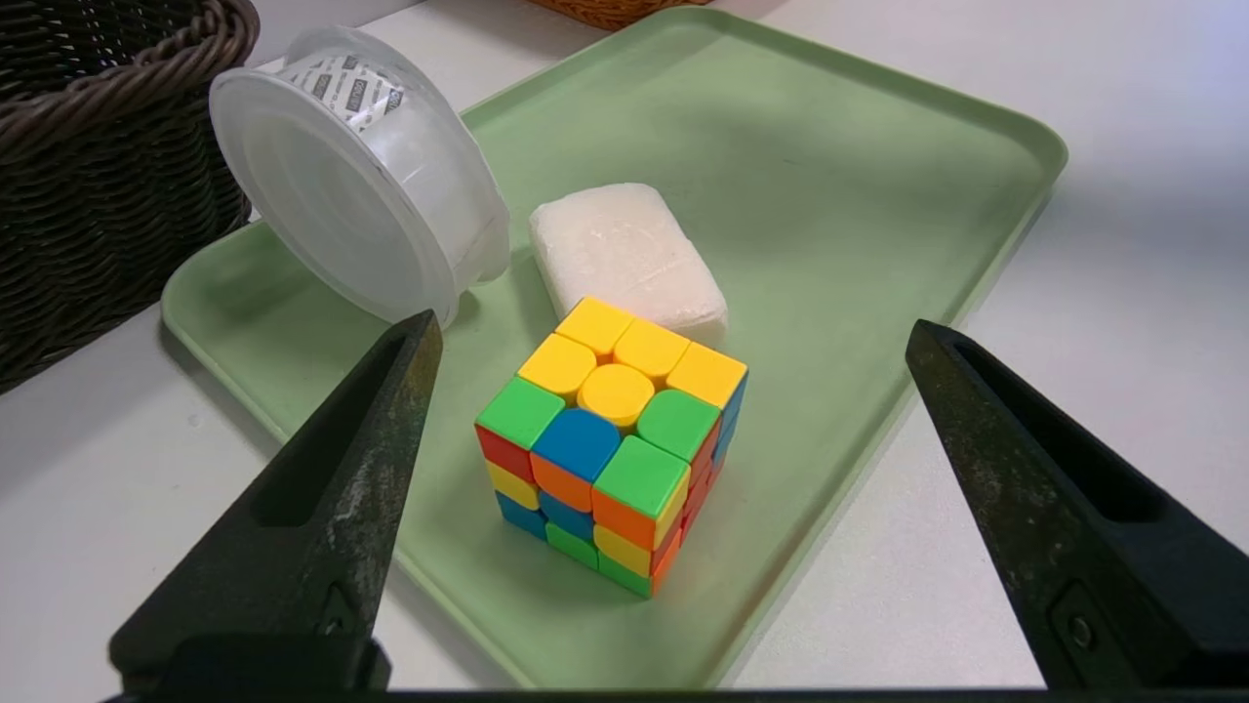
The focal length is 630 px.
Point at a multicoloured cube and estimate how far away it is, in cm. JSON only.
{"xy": [609, 423], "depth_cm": 16.4}
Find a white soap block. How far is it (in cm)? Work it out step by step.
Position in the image: (618, 255)
Endpoints: (532, 235), (709, 272)
Apparent size = √((709 − 532)² + (272 − 235)²) = 181 px
Actual size ≈ 7.3 cm
Distance = focal length × actual size ÷ apparent size = 630 × 7.3 ÷ 181 = 25.4 cm
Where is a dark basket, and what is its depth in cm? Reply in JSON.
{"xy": [119, 188], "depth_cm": 22.0}
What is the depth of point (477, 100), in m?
0.383
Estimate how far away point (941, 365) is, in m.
0.107
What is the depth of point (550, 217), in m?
0.262
